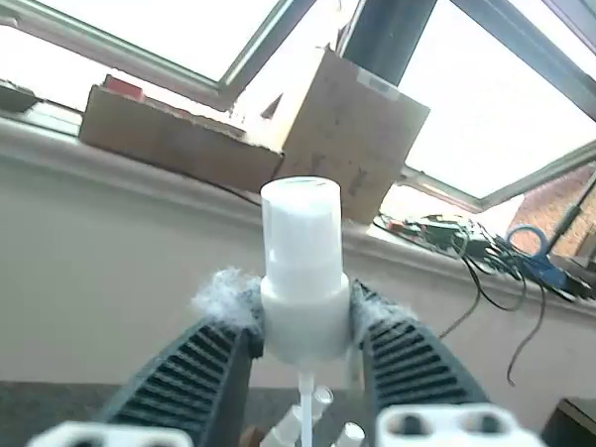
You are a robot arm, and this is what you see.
Point (193,379) closer than point (581,387)? (Y/N) -> Y
Of the two, point (571,90) and point (55,288), which one is farther back? Reply in plain English. -> Of point (571,90) and point (55,288), the camera is farther from point (571,90).
Is point (563,444) or is point (112,155) the farther one from the camera? Reply in plain English. -> Seen from the camera, of point (563,444) and point (112,155) the further one is point (563,444).
depth of point (587,420)
Give it in cm. A rough figure will do. Reply in plain English. -> The image puts point (587,420) at a depth of 107 cm.
